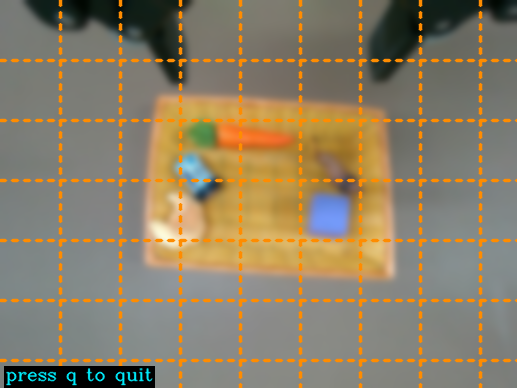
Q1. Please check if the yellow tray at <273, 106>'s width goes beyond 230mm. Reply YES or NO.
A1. YES

